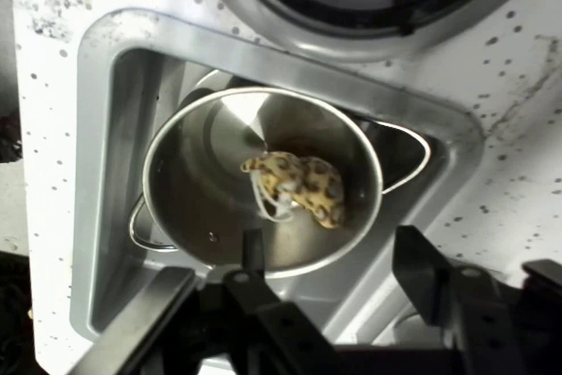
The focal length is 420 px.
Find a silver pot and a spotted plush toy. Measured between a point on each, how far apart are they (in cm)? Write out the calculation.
Silver pot: at (204, 174), depth ≈ 25.0 cm
Spotted plush toy: at (290, 178), depth ≈ 22.3 cm
Offset across the image ≈ 5.0 cm
Depth offset = 25.0 − 22.3 = 2.7 cm
Straight-line distance = √(offset across the image² + depth offset²) = √(5.0² + 2.7²) = 5.7 cm
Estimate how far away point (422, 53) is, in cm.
16.8
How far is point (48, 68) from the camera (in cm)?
17.4
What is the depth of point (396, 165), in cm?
21.9
